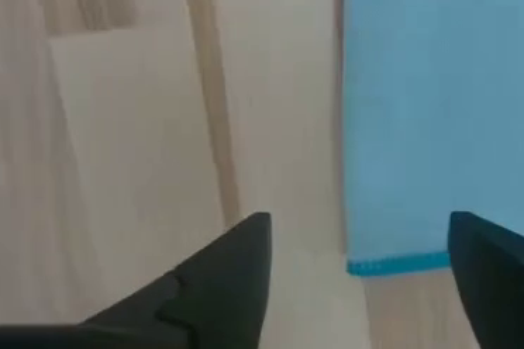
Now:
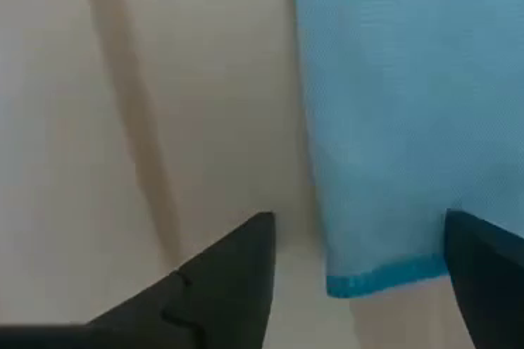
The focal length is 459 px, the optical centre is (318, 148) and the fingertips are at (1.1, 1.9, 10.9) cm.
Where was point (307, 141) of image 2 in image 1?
[341, 160]
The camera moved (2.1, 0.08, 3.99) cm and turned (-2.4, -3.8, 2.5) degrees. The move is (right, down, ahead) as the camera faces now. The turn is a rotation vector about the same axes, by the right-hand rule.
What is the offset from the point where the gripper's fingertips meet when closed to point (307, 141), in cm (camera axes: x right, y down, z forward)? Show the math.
Same point in image 1: (341, 160)
Lens distortion: small
Corrected for the turn = (341, 160) rotated by (2.4, 3.8, -2.5) degrees = (372, 139)
Disparity in x = 372 - 307 = 65 px
Pixels from centre = 372 - 318 = 54 px
Depth = (focal length * move right - pixels from centre * move ahead) / disparity = (459 * 2.1 - 54 * 3.99) / 65 = (963.9 - 215.46) / 65 = 748.44 / 65 = 11.5 cm
Right of the camera = (x - centre x) * depth / focal length = (307 - 318) * 11.5 / 459 = -0.3 cm
Down from the camera = (y - centre y) * depth / focal length = (141 - 148) * 11.5 / 459 = -0.2 cm
Offset = (right, down, depth) - fingertips = (-0.3, -0.2, 11.5) - (1.1, 1.9, 10.9) = (-1.4, -2.1, 0.6) cm
Between the fingers? maybe
